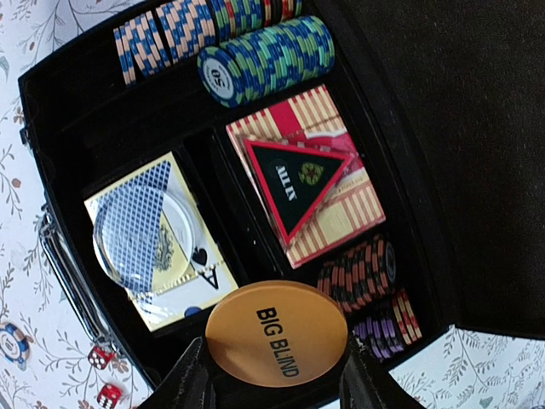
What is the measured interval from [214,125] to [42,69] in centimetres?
13.1

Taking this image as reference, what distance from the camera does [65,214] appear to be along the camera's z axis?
0.14 metres

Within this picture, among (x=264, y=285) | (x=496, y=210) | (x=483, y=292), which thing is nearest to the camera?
(x=264, y=285)

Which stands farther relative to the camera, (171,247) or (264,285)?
(171,247)

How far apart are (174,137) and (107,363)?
0.547 ft

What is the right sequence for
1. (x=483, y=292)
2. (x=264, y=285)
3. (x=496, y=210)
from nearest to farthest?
(x=264, y=285) → (x=496, y=210) → (x=483, y=292)

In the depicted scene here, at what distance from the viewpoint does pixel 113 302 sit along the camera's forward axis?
5.74 inches

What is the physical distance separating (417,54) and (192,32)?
0.13m

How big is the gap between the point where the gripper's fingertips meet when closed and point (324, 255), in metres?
0.08

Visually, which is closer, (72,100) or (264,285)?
(264,285)

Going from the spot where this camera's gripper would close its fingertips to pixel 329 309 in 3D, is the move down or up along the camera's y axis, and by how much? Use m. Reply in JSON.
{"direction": "up", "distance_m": 0.020}

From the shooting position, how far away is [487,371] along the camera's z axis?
223mm

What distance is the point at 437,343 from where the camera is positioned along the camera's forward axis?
8.26 inches

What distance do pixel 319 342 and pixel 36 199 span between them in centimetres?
21.6

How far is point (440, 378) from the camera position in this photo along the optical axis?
0.700 ft

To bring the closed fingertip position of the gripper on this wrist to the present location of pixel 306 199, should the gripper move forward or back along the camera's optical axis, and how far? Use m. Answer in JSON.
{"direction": "forward", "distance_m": 0.061}

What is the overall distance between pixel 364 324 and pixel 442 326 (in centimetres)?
6.6

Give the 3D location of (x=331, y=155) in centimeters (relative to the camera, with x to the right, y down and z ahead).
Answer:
(3.1, -2.6, 15.5)

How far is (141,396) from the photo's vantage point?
182 mm

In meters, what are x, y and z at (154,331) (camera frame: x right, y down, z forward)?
(-0.074, 0.080, 0.158)

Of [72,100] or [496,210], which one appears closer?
[496,210]

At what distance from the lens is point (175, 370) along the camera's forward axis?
0.07m

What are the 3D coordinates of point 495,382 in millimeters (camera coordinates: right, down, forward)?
(260, 211, 226)

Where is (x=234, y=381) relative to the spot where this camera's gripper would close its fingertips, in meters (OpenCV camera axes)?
(-0.030, 0.077, 0.089)

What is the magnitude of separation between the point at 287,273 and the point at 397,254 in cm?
7.3

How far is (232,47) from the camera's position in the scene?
0.458 ft

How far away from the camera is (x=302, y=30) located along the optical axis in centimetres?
14.2
